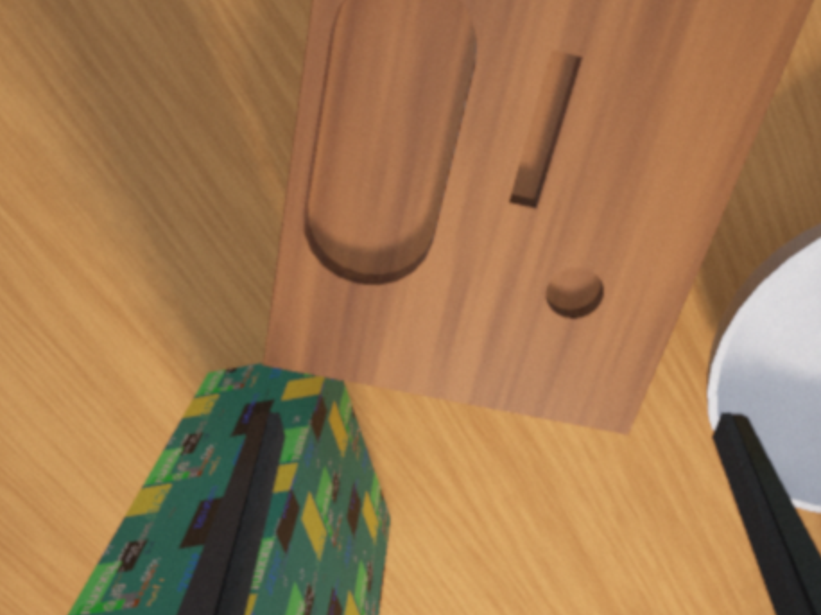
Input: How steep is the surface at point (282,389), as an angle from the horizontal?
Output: about 90°
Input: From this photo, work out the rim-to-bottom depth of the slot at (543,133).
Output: about 0.8 centimetres
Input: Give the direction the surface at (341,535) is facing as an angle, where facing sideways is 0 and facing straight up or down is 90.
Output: about 0°
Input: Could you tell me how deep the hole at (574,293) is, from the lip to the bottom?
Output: about 0.6 centimetres
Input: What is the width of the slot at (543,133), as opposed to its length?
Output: about 0.8 centimetres
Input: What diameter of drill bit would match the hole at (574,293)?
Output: about 1.7 centimetres
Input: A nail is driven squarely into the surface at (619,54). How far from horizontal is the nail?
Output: about 90°
